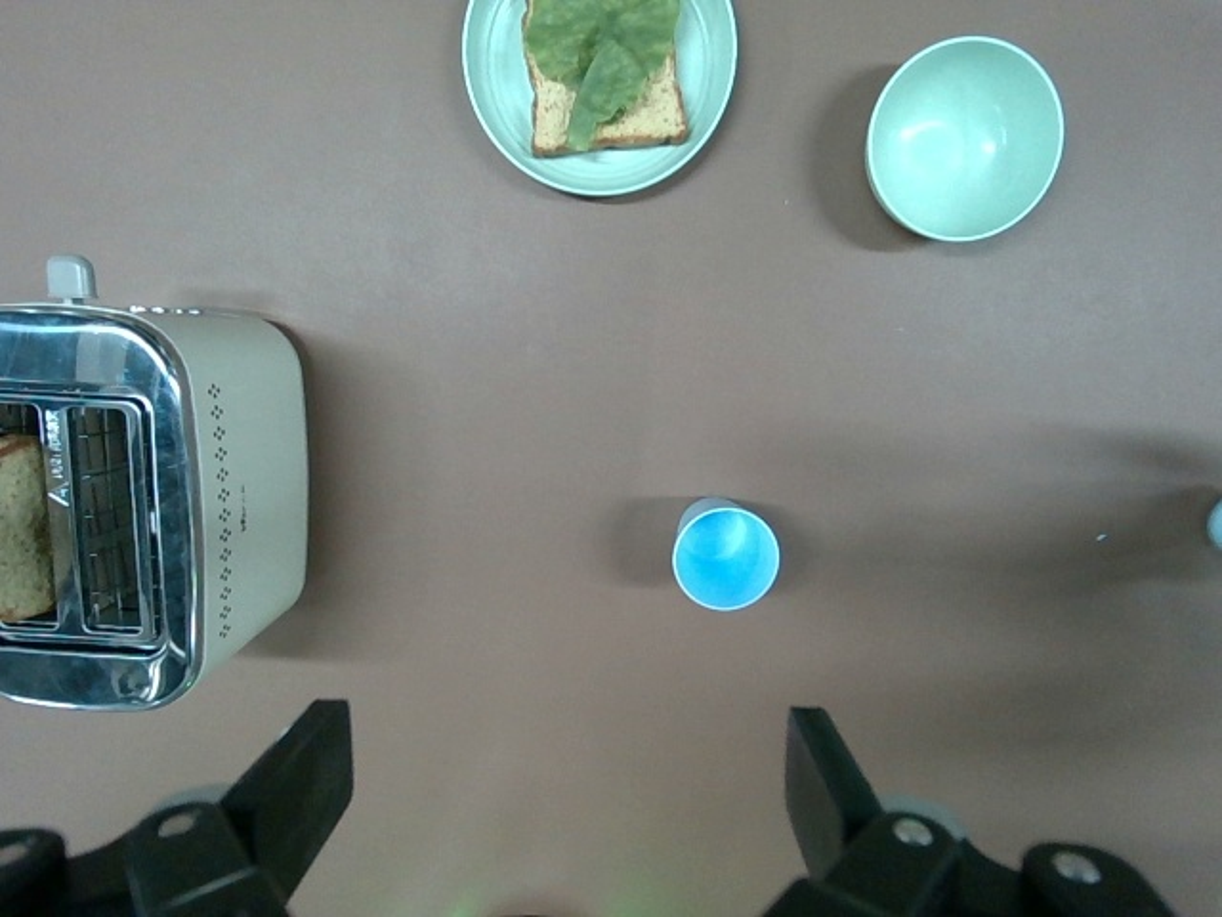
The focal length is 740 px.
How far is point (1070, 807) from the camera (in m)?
0.657
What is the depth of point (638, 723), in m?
0.650
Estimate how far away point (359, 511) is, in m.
0.621
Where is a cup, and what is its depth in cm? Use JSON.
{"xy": [728, 553], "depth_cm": 60.1}
